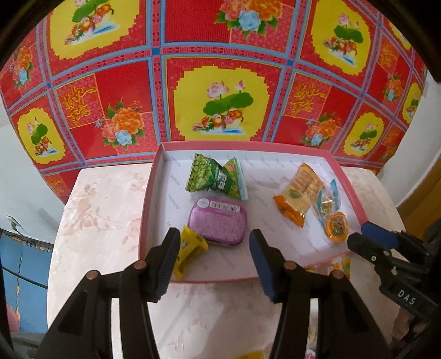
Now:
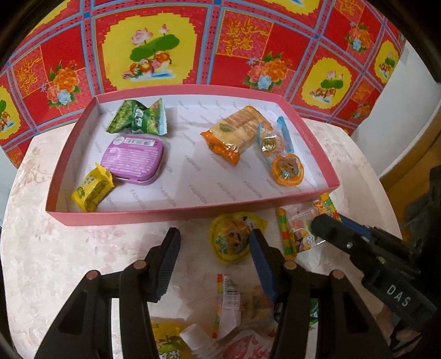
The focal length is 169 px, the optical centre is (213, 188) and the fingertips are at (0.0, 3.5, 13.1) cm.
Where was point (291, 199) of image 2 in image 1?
[340, 254]
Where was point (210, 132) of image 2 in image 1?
[283, 198]
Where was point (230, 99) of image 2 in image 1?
[287, 155]
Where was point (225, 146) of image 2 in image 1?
[296, 213]
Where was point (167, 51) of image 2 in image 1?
[241, 109]
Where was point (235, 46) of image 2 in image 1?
[299, 108]
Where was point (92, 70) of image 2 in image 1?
[160, 116]
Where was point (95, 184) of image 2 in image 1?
[191, 249]
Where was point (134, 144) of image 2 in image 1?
[221, 209]
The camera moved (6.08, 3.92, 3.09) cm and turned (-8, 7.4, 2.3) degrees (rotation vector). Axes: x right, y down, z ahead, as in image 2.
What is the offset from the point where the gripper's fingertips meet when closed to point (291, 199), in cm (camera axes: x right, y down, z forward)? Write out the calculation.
In image 1: (340, 254)
Lens distortion: too large to triangulate
Depth ≈ 13.8 cm
Right of the camera ≈ 6.9 cm
Down from the camera ≈ 1.0 cm
Offset = (right, down, depth) - fingertips = (6.9, 1.0, 13.8) - (0.0, 3.5, 13.1) = (6.9, -2.5, 0.7) cm
If I closed now, would that point be between the fingertips? no
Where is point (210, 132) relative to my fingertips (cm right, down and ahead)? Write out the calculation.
In image 1: (283, 198)
Lens distortion: too large to triangulate
Depth ≈ 16.4 cm
Right of the camera ≈ -0.3 cm
Down from the camera ≈ -5.6 cm
Offset = (right, down, depth) - fingertips = (-0.3, -5.6, 16.4) - (0.0, 3.5, 13.1) = (-0.3, -9.1, 3.3) cm
If I closed now, would that point be between the fingertips? no
